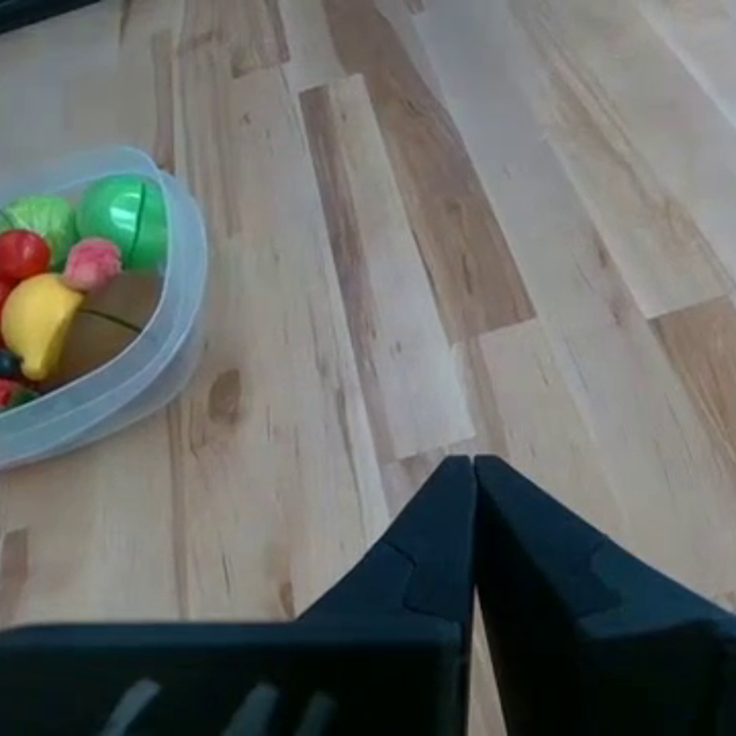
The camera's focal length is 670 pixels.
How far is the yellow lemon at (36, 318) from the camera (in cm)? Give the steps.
Physical span ≈ 4.3 cm
Edge pixels: (20, 359), (55, 274)
Apparent span = √((55 − 20)² + (359 − 274)²) = 92 px
Distance = focal length × physical span / apparent span = 670 × 4.3 / 92 = 31.3 cm
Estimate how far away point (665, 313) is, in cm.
30.0
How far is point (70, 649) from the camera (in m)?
0.035
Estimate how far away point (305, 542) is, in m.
0.275
